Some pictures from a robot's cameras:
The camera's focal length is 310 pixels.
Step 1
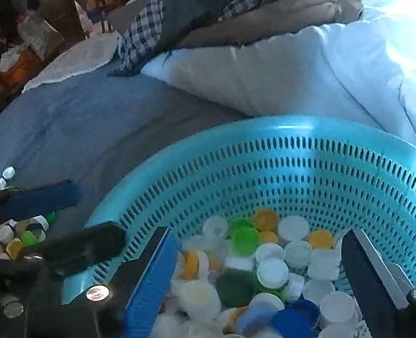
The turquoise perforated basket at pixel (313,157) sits 0.336 metres from the camera.
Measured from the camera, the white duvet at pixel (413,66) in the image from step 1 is 0.365 metres away.
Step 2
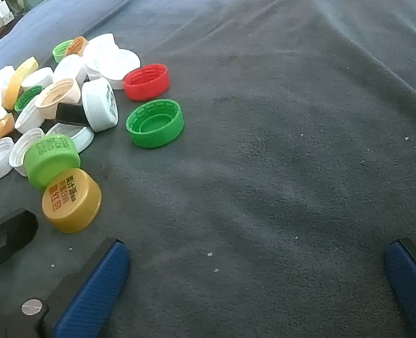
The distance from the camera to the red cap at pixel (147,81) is 0.188 metres.
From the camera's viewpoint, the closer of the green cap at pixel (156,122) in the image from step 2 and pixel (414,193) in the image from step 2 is pixel (414,193) in the image from step 2.
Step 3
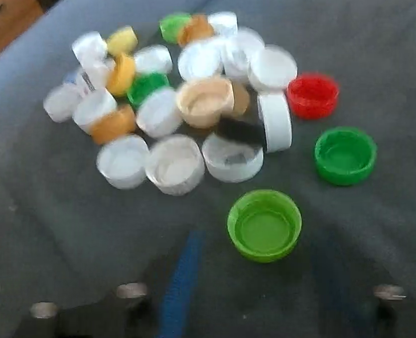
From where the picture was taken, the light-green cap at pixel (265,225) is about 0.126 metres away.
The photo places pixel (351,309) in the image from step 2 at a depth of 0.082 metres.
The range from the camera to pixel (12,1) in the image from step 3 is 0.789 metres.
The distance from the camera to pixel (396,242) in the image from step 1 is 0.271 metres.
